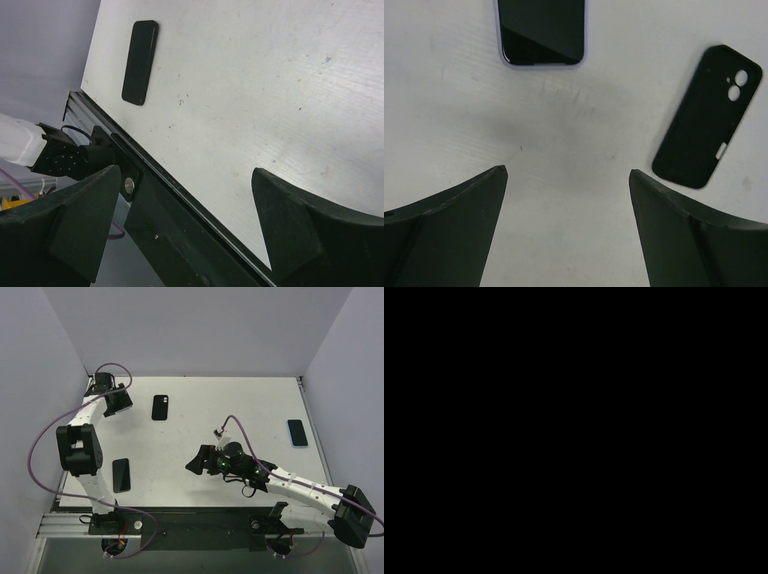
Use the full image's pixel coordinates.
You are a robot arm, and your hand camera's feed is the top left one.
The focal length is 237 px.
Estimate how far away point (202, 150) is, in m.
0.33
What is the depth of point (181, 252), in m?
0.35
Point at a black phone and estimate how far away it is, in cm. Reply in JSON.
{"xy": [139, 62], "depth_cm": 42.0}
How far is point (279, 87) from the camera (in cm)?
25.6
